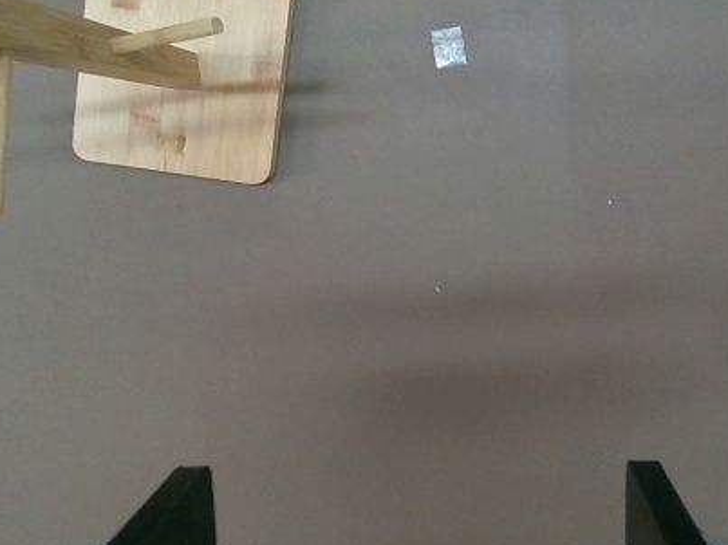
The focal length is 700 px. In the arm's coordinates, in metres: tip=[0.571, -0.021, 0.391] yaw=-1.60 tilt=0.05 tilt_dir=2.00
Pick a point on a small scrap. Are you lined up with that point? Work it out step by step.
Small scrap: at (448, 46)
Where the gripper would land: (478, 238)
Error right in the picture: about -0.020 m
Error up in the picture: about 0.152 m
Picture right, in the arm's axes = (cos(yaw), sin(yaw)) = (cos(-1.60), sin(-1.60)) = (-0.029, -1.000)
Picture up, in the arm's axes = (-sin(yaw), cos(yaw)) = (1.000, -0.029)
Move = error right * picture right + error up * picture up = -0.020 * (-0.029, -1.000) + 0.152 * (1.000, -0.029) = (0.153, 0.016) m
Goal = tip + move = (0.571, -0.021) + (0.153, 0.016) = (0.724, -0.005) m
Length of the move = sqrt(0.153^2 + 0.016^2) = 0.154 m
Lined up (within 0.02 m)? 0.154 >= 0.02, so no
